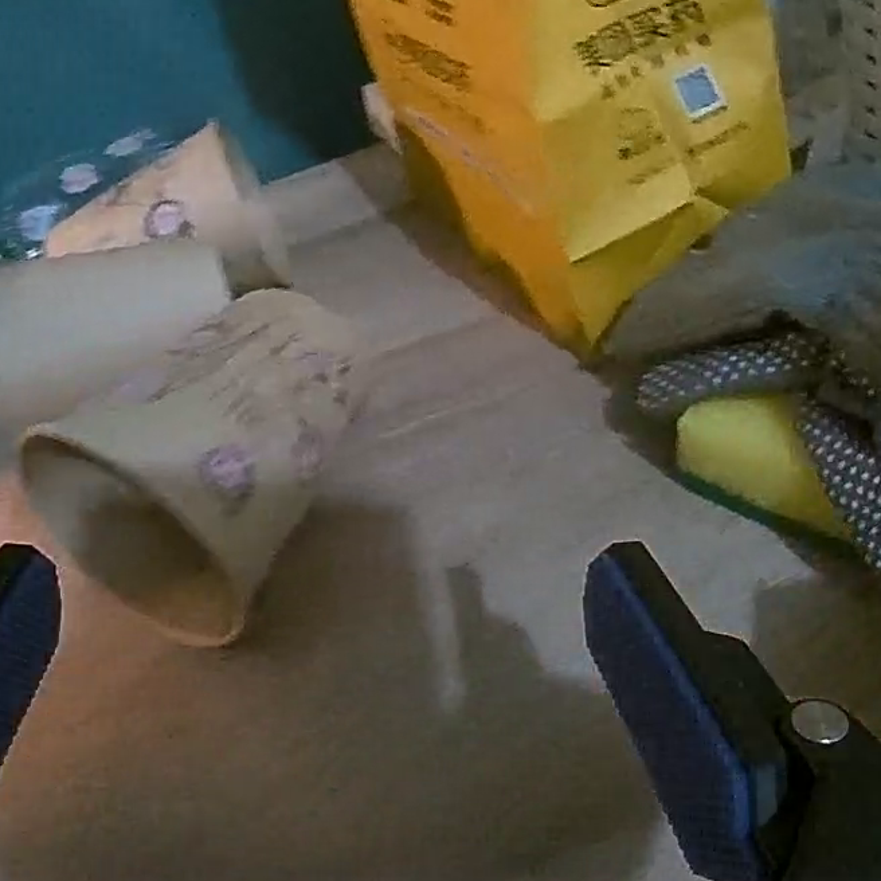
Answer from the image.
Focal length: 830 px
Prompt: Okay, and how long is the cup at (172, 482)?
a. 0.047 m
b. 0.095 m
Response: b.

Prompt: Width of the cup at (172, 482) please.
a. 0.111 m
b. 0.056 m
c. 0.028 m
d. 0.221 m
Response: b.

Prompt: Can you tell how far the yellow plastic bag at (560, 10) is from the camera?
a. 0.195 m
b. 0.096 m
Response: a.

